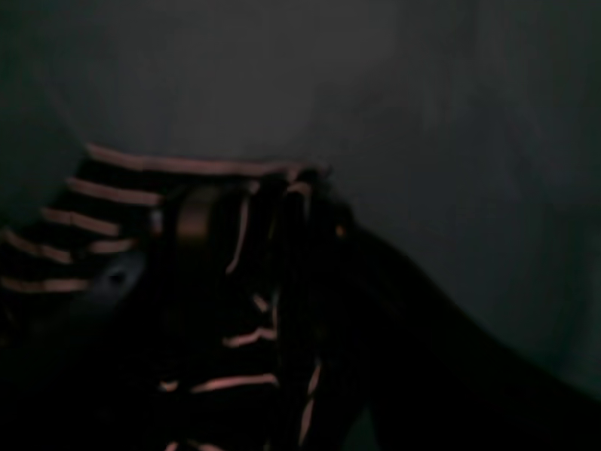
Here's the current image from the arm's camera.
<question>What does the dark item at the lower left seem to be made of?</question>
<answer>It seems to be made of soft fabric.</answer>
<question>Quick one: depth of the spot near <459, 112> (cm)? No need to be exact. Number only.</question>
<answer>22</answer>
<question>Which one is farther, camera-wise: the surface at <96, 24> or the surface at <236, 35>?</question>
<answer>surface at <96, 24></answer>
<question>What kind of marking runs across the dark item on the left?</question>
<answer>thin, pale pinkish stripes</answer>
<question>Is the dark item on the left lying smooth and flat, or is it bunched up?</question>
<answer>It is bunched up and rumpled.</answer>
